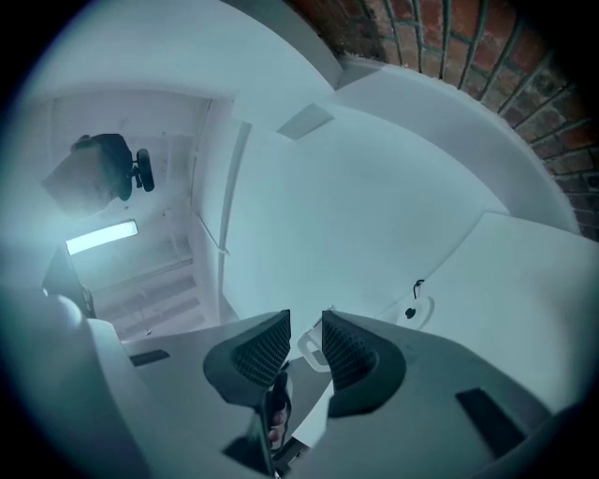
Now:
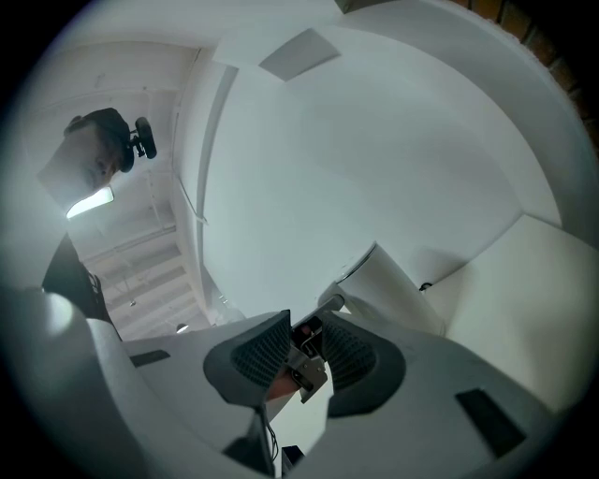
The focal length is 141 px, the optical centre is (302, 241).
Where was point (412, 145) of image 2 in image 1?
[390, 183]
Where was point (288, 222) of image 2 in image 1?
[307, 248]
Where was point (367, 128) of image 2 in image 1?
[358, 175]
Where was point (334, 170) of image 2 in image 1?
[339, 207]
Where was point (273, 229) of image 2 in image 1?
[294, 255]
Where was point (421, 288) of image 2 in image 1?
[416, 285]
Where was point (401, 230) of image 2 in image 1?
[392, 243]
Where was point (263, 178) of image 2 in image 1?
[283, 215]
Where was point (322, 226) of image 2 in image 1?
[334, 248]
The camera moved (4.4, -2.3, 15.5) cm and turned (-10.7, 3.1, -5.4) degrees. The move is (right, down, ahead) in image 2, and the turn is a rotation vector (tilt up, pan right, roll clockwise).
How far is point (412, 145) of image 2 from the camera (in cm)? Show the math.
In image 1: (390, 183)
Lens distortion: too large to triangulate
Depth ≈ 25.3 cm
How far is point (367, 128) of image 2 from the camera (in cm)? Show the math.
In image 1: (358, 175)
Lens distortion: too large to triangulate
Depth ≈ 29.7 cm
